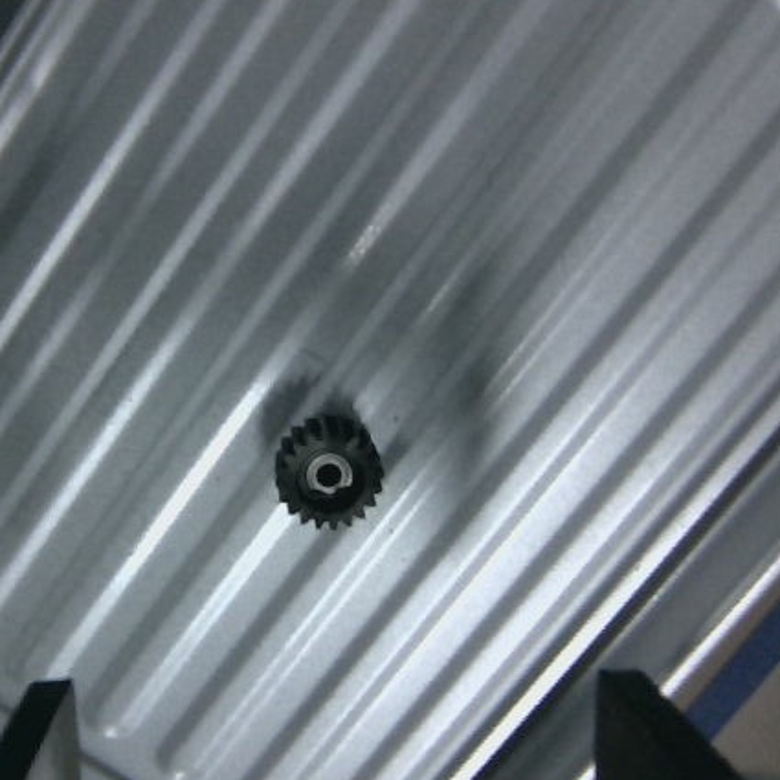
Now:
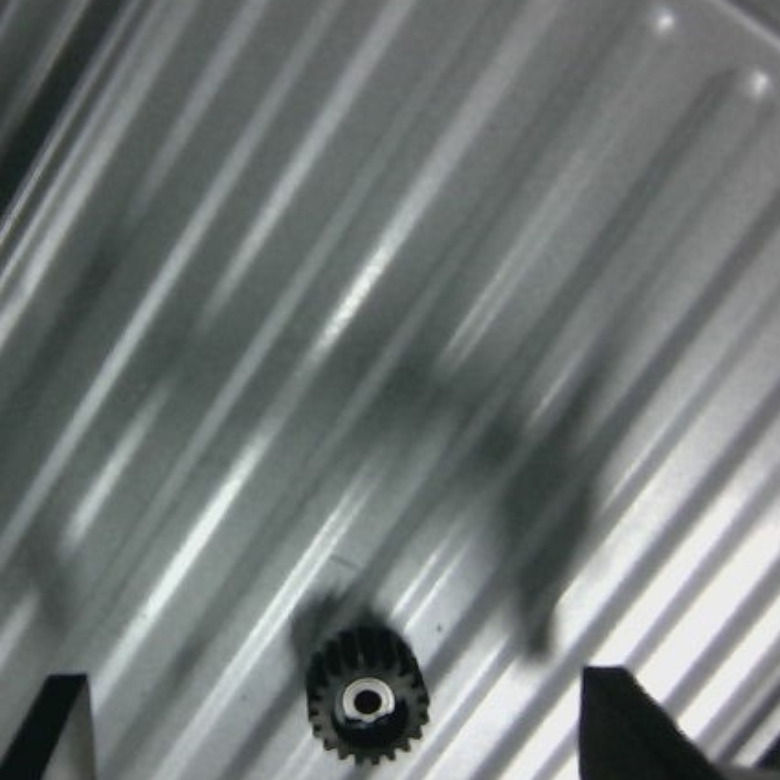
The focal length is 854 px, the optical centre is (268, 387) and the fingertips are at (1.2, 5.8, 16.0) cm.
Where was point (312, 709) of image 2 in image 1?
[281, 479]
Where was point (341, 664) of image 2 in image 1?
[307, 438]
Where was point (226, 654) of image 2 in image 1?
[203, 438]
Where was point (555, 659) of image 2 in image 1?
[489, 459]
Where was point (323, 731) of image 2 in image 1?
[290, 499]
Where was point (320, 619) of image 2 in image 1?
[289, 406]
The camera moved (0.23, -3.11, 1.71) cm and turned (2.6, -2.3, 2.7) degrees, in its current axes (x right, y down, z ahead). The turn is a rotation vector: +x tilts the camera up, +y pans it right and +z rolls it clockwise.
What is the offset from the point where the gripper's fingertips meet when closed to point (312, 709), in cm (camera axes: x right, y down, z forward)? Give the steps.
Same point in image 1: (281, 479)
Lens distortion: small
With the camera's turn undone = (281, 479) rotated by (-2.6, 2.3, -2.7) degrees = (321, 517)
Disparity in y = 517 - 709 = -192 px
Pixels from centre = 517 - 387 = 130 px
Depth = (focal length × move down - pixels from centre × move ahead) / disparity = (854 × (-3.11) - 130 × 1.71) / (-192) = (-2655.94 - 222.3) / (-192) = -2878.24 / (-192) = 15.0 cm
Right of the camera = (x - centre x) × depth / focal length = (312 - 268) × 15.0 / 854 = 0.8 cm
Down from the camera = (y - centre y) × depth / focal length = (709 - 387) × 15.0 / 854 = 5.7 cm
Offset = (right, down, depth) - fingertips = (0.8, 5.7, 15.0) - (1.2, 5.8, 16.0) = (-0.4, -0.1, -1.0) cm
If I closed now, would that point be between the fingertips? yes
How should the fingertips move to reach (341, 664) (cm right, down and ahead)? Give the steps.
Same point in image 1: (307, 438)
Lens distortion: small
With the camera's turn undone = (307, 438) rotated by (-2.6, 2.3, -2.7) degrees = (345, 474)
Disparity in y = 474 - 664 = -190 px
Pixels from centre = 474 - 387 = 87 px
Depth = (focal length × move down - pixels from centre × move ahead) / disparity = (854 × (-3.11) - 87 × 1.71) / (-190) = (-2655.94 - 148.77) / (-190) = -2804.71 / (-190) = 14.8 cm
Right of the camera = (x - centre x) × depth / focal length = (341 - 268) × 14.8 / 854 = 1.3 cm
Down from the camera = (y - centre y) × depth / focal length = (664 - 387) × 14.8 / 854 = 4.8 cm
Offset = (right, down, depth) - fingertips = (1.3, 4.8, 14.8) - (1.2, 5.8, 16.0) = (0.1, -1.0, -1.2) cm
If I closed now, would that point be between the fingertips? maybe
